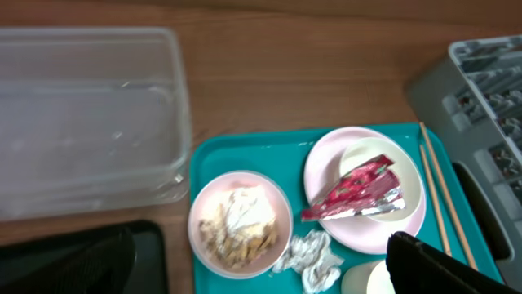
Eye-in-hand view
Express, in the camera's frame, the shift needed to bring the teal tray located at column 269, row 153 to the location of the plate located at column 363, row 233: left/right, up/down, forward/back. right 13 centimeters, down 11 centimeters, back 3 centimeters
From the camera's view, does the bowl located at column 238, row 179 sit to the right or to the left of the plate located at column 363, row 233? left
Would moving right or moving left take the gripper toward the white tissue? right
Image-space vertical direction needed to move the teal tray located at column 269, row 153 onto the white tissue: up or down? down
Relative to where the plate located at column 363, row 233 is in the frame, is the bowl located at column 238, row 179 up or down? up
